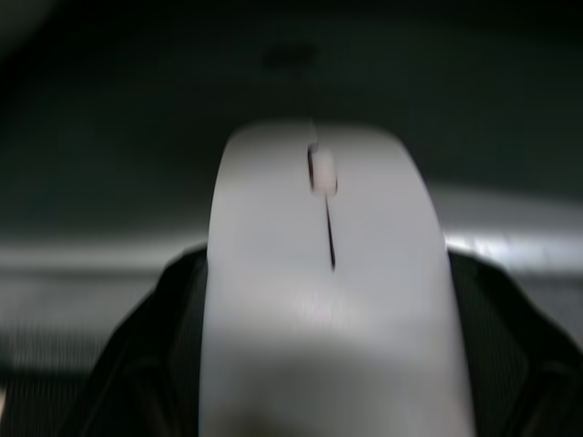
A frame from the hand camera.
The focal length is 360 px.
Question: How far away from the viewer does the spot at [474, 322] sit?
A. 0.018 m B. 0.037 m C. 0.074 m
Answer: C

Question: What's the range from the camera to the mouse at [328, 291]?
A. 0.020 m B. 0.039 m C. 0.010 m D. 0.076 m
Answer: D

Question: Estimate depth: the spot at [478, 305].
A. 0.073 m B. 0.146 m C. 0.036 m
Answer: A

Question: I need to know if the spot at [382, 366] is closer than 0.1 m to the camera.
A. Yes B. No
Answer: A

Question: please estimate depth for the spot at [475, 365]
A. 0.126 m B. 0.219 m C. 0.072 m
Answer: C

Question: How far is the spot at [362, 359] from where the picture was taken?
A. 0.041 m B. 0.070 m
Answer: B

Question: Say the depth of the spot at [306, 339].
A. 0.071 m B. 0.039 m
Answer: A

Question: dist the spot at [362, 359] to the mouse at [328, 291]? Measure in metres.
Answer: 0.015 m.

